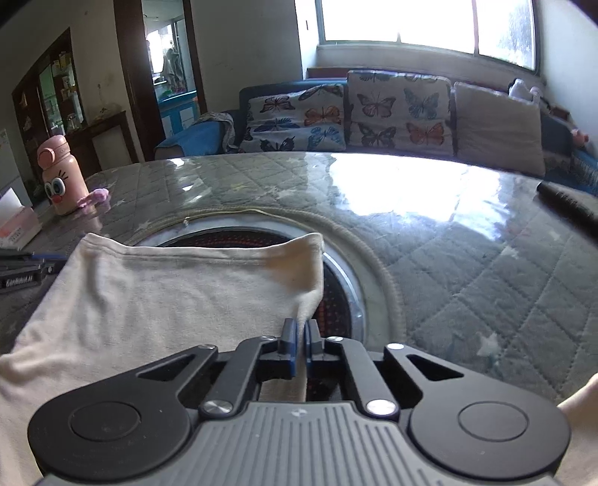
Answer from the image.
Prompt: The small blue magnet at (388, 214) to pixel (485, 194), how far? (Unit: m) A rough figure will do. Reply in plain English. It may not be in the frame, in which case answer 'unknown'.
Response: unknown

